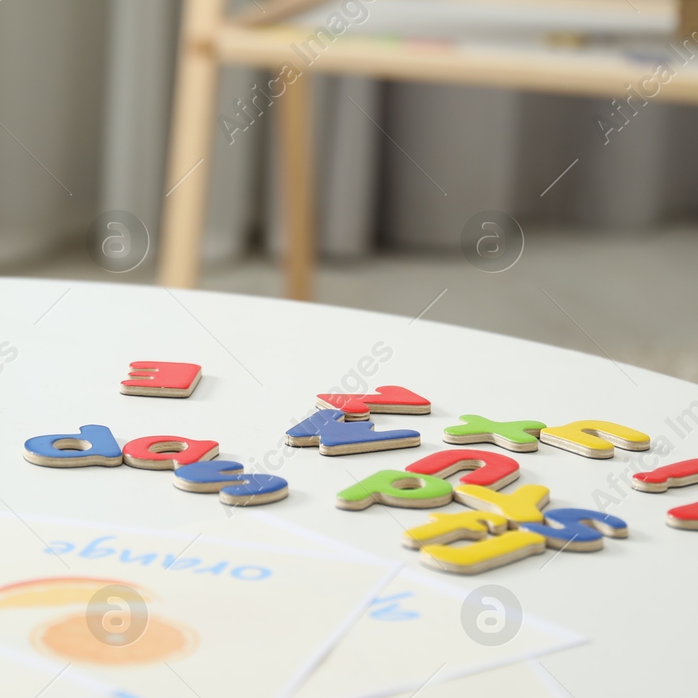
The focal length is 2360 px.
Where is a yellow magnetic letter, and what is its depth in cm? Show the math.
Location: (483, 553)
Edge pixels: (421, 560), (546, 541)
Apparent size = √((546 - 421)² + (560 - 541)²) = 126 px
Actual size ≈ 4.1 cm
Distance = focal length × actual size / apparent size = 2360 × 4.1 / 126 = 76.8 cm
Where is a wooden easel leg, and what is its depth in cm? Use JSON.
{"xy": [294, 120], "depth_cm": 228.4}
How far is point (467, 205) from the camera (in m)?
3.06
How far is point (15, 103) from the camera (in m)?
2.82
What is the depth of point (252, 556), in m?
0.77
